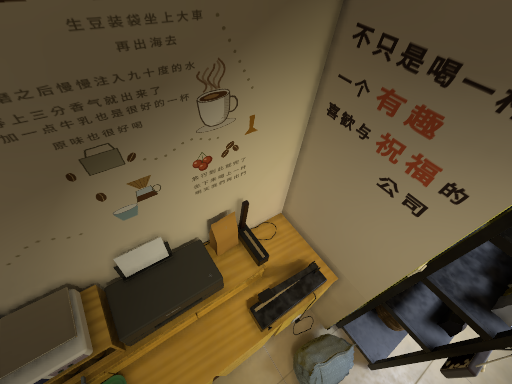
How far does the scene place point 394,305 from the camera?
141.9 centimetres

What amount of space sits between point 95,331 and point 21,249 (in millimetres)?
435

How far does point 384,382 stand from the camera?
180.9 cm

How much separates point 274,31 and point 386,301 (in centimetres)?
152.8

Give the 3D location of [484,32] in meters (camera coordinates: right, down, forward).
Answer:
(0.574, -0.401, 0.600)

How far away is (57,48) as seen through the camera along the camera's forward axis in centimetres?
51.2

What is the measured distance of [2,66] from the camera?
1.588ft

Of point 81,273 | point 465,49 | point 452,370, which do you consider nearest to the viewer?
point 465,49

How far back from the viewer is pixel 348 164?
1.121 metres

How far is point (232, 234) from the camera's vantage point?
1336 mm

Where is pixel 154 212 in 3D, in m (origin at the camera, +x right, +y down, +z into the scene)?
(-0.437, 0.088, 1.028)

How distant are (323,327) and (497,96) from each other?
197.0 centimetres

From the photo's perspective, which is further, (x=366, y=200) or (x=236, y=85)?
(x=366, y=200)

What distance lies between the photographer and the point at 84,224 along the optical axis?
861 mm

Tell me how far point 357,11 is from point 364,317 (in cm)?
212.2

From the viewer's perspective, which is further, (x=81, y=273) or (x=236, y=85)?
(x=81, y=273)

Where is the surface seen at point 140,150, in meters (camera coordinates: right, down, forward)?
(-0.382, -0.137, 0.790)

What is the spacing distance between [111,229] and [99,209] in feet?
0.432

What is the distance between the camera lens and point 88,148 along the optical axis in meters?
0.690

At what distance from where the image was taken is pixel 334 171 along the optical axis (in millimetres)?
1213

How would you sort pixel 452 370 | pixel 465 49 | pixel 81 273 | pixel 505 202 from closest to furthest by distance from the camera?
1. pixel 465 49
2. pixel 505 202
3. pixel 81 273
4. pixel 452 370

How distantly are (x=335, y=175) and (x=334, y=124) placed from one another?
260mm
